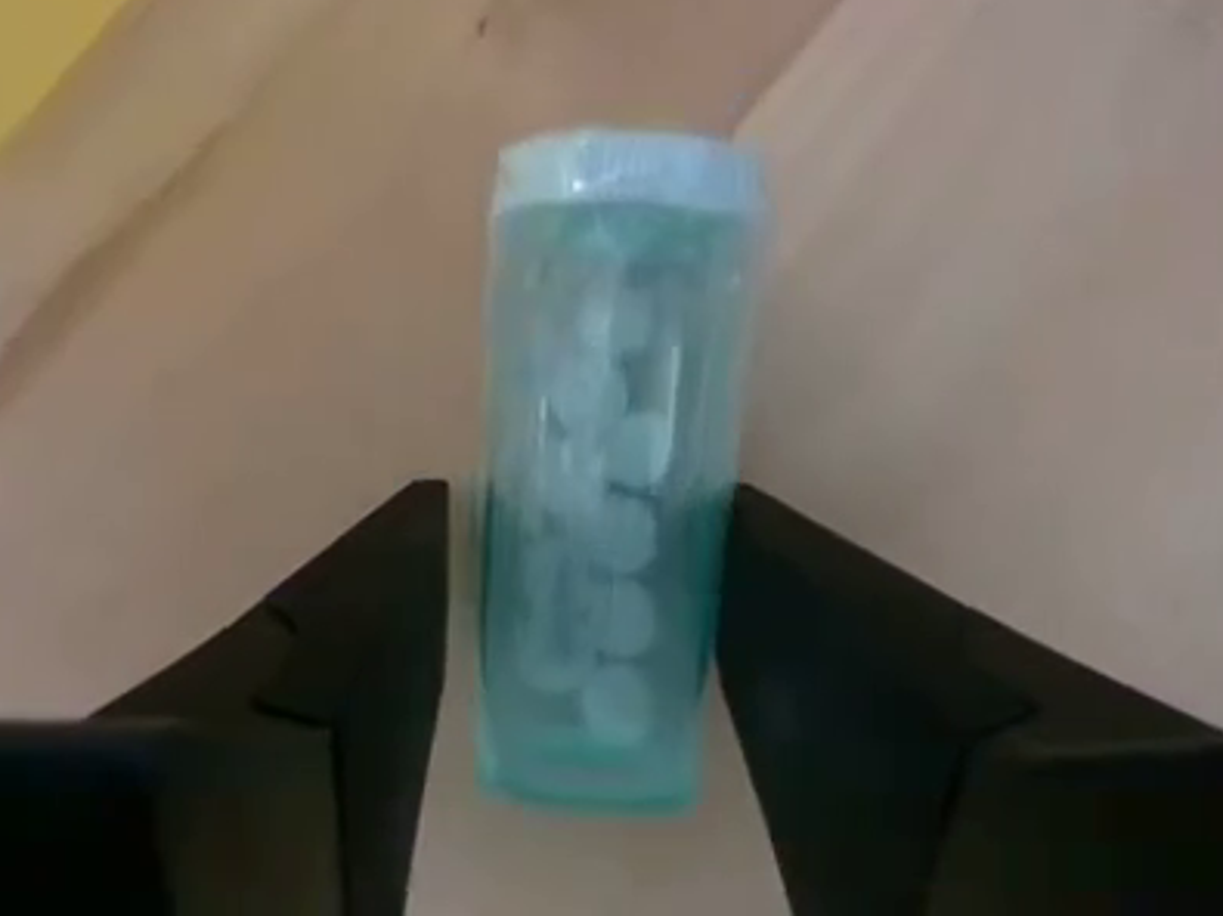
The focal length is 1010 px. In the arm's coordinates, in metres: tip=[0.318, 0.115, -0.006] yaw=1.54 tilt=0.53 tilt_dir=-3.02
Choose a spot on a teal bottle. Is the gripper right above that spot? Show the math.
Teal bottle: at (611, 546)
Where the gripper would land: (575, 542)
Gap right in the image ≈ 0.003 m
Gap up in the image ≈ -0.001 m
Image right, in the arm's axes = (cos(yaw), sin(yaw)) = (cos(1.54), sin(1.54)) = (0.031, 1.000)
Image up, in the arm's axes = (-sin(yaw), cos(yaw)) = (-1.000, 0.031)
Move = gap right * image right + gap up * image up = 0.003 * (0.031, 1.000) + (-0.001) * (-1.000, 0.031) = (0.001, 0.003) m
Goal = tip + move = (0.318, 0.115) + (0.001, 0.003) = (0.319, 0.118) m
Length of the move = sqrt(0.001^2 + 0.003^2) = 0.003 m
Lined up (within 0.02 m)? 0.003 < 0.02, so yes
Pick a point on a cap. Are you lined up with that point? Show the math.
Cap: at (630, 171)
Where the gripper would land: (575, 542)
Gap right in the image ≈ 0.006 m
Gap up in the image ≈ 0.035 m
Image right, in the arm's axes = (cos(yaw), sin(yaw)) = (cos(1.54), sin(1.54)) = (0.031, 1.000)
Image up, in the arm's axes = (-sin(yaw), cos(yaw)) = (-1.000, 0.031)
Move = gap right * image right + gap up * image up = 0.006 * (0.031, 1.000) + 0.035 * (-1.000, 0.031) = (-0.035, 0.007) m
Goal = tip + move = (0.318, 0.115) + (-0.035, 0.007) = (0.283, 0.122) m
Length of the move = sqrt((-0.035)^2 + 0.007^2) = 0.036 m
Lined up (within 0.02 m)? 0.036 >= 0.02, so no
